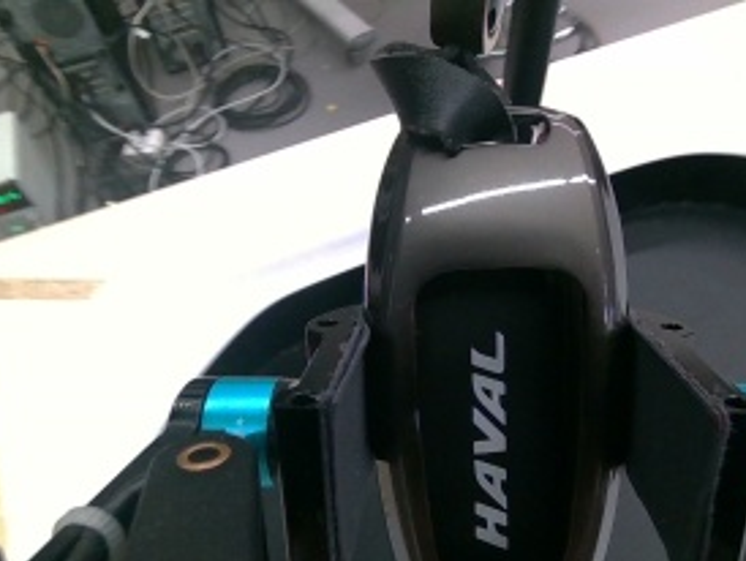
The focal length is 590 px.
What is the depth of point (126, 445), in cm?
22.5
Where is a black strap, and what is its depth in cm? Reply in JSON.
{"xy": [450, 102], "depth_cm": 8.4}
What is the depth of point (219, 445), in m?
0.066
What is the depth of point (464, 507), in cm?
8.6
